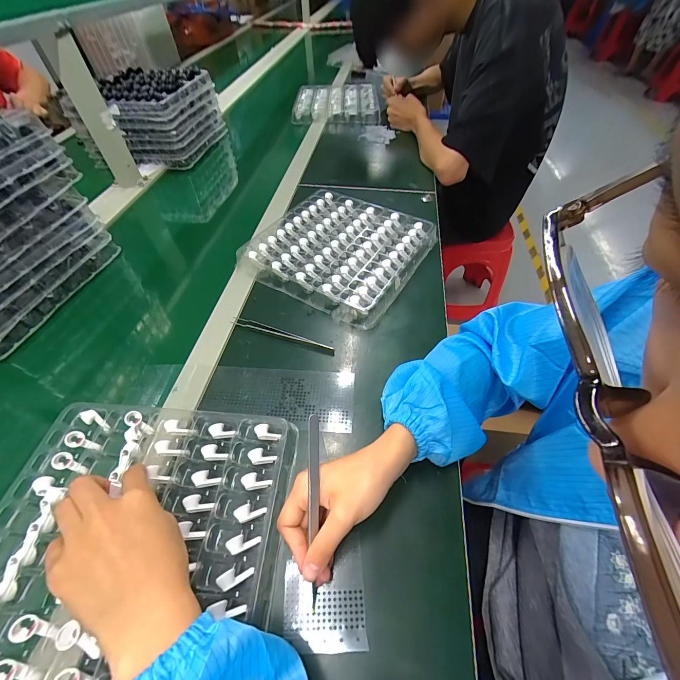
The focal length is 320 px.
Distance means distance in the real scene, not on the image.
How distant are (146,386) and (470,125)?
33.99 inches

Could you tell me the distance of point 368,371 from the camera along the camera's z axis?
40.9cm

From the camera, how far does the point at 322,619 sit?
26.2 cm

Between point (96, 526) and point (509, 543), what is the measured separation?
452 mm

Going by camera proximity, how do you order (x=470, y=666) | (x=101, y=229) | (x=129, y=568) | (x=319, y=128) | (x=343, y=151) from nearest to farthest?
(x=129, y=568)
(x=470, y=666)
(x=101, y=229)
(x=343, y=151)
(x=319, y=128)

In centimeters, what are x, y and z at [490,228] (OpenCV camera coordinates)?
(48.7, -36.1, 104.0)

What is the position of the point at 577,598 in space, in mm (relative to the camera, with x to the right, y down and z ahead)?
(197, 215, 267)

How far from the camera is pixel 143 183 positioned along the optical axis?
746mm

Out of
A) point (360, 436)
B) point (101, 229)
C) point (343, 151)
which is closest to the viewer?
point (360, 436)

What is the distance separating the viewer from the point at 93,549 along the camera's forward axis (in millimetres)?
207

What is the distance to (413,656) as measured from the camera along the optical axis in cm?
24.8

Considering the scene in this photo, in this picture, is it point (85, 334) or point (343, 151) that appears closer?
point (85, 334)

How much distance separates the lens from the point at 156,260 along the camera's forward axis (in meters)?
0.914

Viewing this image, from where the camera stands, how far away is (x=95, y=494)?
236 millimetres

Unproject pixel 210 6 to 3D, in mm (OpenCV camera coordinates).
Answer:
(-671, -1727, 1666)

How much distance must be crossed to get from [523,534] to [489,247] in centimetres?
95.4

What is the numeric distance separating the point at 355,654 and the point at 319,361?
0.277 m

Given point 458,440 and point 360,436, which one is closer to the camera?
point 458,440

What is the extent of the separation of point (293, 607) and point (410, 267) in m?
0.450

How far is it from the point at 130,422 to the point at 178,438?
0.184 feet

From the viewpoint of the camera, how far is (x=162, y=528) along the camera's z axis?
23.1 cm

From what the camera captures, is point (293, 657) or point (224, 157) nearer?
point (293, 657)

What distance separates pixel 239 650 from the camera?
0.185 m
